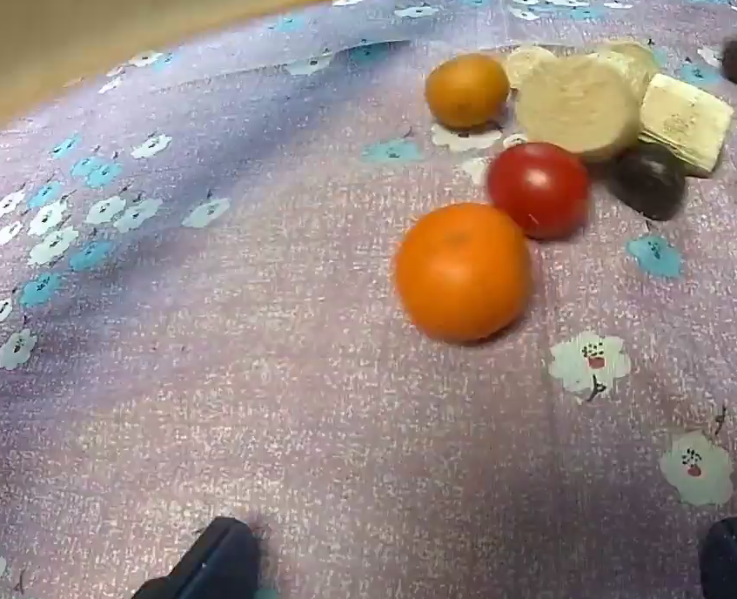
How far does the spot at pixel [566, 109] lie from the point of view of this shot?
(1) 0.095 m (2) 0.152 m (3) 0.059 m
2
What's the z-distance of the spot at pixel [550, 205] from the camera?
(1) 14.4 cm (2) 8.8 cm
1
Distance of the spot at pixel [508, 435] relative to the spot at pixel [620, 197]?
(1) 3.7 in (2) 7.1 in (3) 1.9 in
1
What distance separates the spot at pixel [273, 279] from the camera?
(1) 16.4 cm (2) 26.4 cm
1
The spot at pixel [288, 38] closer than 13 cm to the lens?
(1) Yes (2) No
2
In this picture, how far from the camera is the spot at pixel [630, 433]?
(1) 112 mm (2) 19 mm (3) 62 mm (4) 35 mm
1
